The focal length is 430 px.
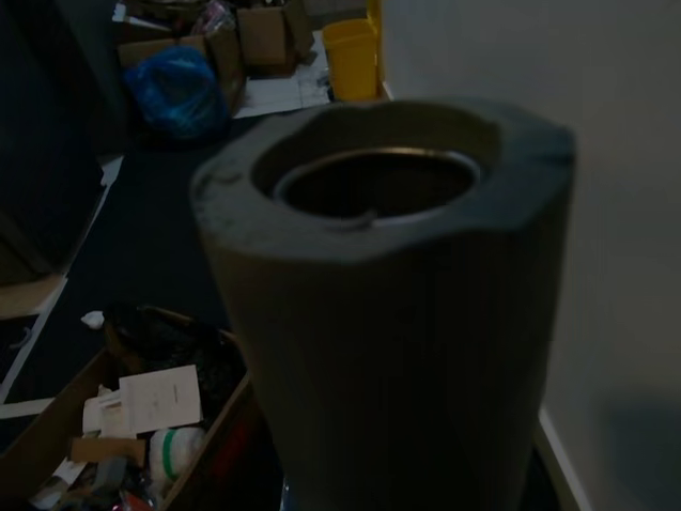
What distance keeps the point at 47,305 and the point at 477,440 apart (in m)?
1.274

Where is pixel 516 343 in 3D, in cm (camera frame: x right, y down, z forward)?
(3.3, 1.7, 8.2)

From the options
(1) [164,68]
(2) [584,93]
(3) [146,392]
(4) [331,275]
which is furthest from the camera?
(1) [164,68]

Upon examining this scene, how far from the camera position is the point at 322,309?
2.58 inches

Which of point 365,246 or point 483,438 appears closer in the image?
point 365,246

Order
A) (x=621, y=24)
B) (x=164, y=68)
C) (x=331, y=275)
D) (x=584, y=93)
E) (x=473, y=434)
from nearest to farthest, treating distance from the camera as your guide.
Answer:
1. (x=331, y=275)
2. (x=473, y=434)
3. (x=621, y=24)
4. (x=584, y=93)
5. (x=164, y=68)

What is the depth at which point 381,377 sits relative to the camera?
7.0 centimetres

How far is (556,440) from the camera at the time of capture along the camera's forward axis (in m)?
0.627

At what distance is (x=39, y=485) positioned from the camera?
0.710 meters

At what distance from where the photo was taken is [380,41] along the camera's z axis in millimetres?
1493

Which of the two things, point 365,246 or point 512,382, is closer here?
point 365,246

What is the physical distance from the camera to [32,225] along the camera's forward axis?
108.9 centimetres

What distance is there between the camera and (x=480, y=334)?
77 millimetres

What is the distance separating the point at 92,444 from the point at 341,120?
78.9 centimetres

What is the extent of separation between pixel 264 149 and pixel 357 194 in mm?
23

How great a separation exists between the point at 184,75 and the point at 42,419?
1174 mm

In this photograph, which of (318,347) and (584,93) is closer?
(318,347)

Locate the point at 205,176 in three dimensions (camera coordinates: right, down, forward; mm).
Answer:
(-27, -16, 87)

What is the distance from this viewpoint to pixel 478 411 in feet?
0.266

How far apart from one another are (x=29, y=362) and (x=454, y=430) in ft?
3.852

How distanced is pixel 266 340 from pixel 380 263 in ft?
0.106

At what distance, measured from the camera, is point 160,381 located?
2.302ft

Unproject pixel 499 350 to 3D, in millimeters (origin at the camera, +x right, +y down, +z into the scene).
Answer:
(29, 17, 79)
